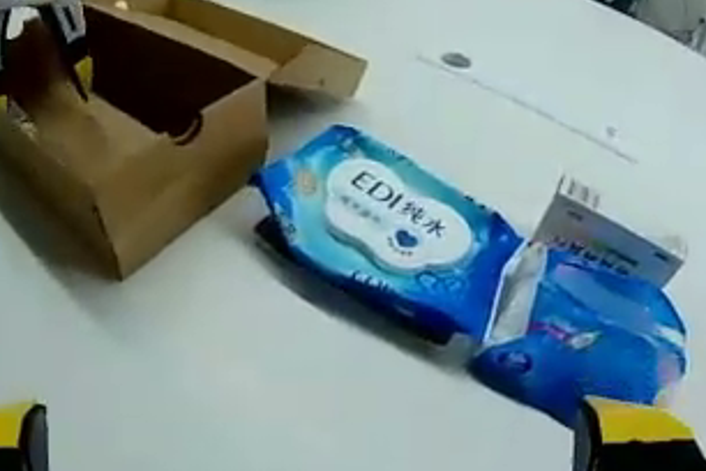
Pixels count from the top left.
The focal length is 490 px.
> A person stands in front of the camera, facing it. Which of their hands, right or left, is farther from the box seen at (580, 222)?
right
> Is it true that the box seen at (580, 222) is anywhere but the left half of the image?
yes
